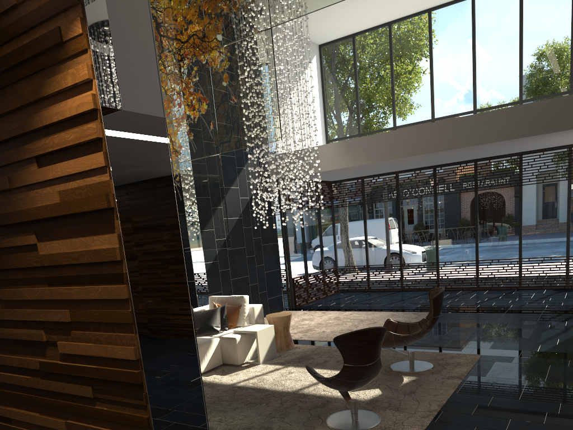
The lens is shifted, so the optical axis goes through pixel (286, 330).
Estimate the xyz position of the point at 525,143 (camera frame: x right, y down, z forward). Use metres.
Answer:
(4.14, -3.26, 8.38)

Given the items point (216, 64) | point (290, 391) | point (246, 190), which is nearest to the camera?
point (216, 64)

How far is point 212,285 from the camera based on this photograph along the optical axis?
8.61 metres

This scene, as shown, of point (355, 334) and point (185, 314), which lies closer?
point (185, 314)

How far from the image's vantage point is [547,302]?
8.70 m

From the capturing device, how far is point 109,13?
66.1 inches

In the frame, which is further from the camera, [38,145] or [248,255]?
[248,255]

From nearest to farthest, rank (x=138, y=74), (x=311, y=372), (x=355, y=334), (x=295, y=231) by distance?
1. (x=138, y=74)
2. (x=355, y=334)
3. (x=311, y=372)
4. (x=295, y=231)

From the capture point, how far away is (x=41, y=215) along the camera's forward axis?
192 centimetres

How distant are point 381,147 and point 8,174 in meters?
8.02

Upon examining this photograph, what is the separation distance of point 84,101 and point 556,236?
10258 millimetres

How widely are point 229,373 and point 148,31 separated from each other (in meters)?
4.70

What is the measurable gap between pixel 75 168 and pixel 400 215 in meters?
10.4

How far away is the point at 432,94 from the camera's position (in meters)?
10.4

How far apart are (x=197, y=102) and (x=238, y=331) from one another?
387 cm

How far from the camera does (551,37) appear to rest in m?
9.09

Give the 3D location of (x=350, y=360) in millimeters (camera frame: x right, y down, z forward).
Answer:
(512, 240, 3887)

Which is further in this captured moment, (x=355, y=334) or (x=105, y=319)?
(x=355, y=334)

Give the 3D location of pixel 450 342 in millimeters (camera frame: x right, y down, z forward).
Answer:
(2261, 164, 6644)

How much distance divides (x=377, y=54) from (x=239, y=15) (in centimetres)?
962

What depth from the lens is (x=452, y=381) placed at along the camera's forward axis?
510 centimetres

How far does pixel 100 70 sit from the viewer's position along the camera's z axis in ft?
5.43

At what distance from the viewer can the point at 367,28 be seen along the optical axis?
10804 millimetres
